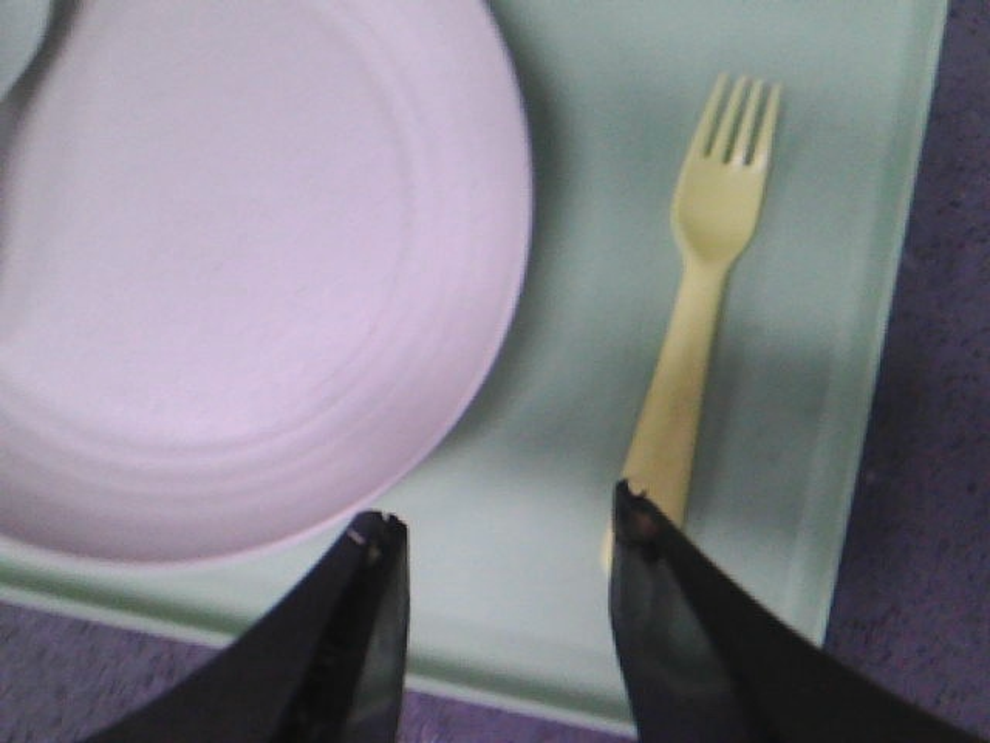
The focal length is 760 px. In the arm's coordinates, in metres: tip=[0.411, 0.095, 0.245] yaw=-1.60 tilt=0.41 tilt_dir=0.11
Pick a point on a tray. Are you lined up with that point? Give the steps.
Tray: pixel (503, 510)
Going straight down, the gripper lands at: (531, 473)
Gap right in the image ≈ -0.009 m
Gap up in the image ≈ -0.011 m
Image right, in the arm's axes = (cos(yaw), sin(yaw)) = (cos(-1.60), sin(-1.60)) = (-0.029, -1.000)
Image up, in the arm's axes = (-sin(yaw), cos(yaw)) = (1.000, -0.029)
Move = gap right × image right + gap up × image up = -0.009 × (-0.029, -1.000) + (-0.011) × (1.000, -0.029) = (-0.011, 0.009) m
Target = tip + move = (0.411, 0.095) + (-0.011, 0.009) = (0.400, 0.104) m
Length of the move = √((-0.011)² + 0.009²) = 0.014 m
Lined up (within 0.02 m)? 0.014 < 0.02, so yes
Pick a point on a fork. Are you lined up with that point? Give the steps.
Fork: pixel (727, 163)
Going straight down, the gripper lands at: (531, 473)
Gap right in the image ≈ 0.062 m
Gap up in the image ≈ 0.095 m
Image right, in the arm's axes = (cos(yaw), sin(yaw)) = (cos(-1.60), sin(-1.60)) = (-0.029, -1.000)
Image up, in the arm's axes = (-sin(yaw), cos(yaw)) = (1.000, -0.029)
Move = gap right × image right + gap up × image up = 0.062 × (-0.029, -1.000) + 0.095 × (1.000, -0.029) = (0.093, -0.065) m
Target = tip + move = (0.411, 0.095) + (0.093, -0.065) = (0.504, 0.030) m
Length of the move = √(0.093² + (-0.065)²) = 0.113 m
Lined up (within 0.02 m)? 0.113 ≥ 0.02, so no
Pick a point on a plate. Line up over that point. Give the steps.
Plate: pixel (266, 200)
Going straight down, the gripper lands at: (531, 473)
Gap right in the image ≈ -0.081 m
Gap up in the image ≈ 0.088 m
Image right, in the arm's axes = (cos(yaw), sin(yaw)) = (cos(-1.60), sin(-1.60)) = (-0.029, -1.000)
Image up, in the arm's axes = (-sin(yaw), cos(yaw)) = (1.000, -0.029)
Move = gap right × image right + gap up × image up = -0.081 × (-0.029, -1.000) + 0.088 × (1.000, -0.029) = (0.090, 0.078) m
Target = tip + move = (0.411, 0.095) + (0.090, 0.078) = (0.501, 0.173) m
Length of the move = √(0.090² + 0.078²) = 0.119 m
Lined up to begin with (within 0.02 m)? 0.119 ≥ 0.02, so no
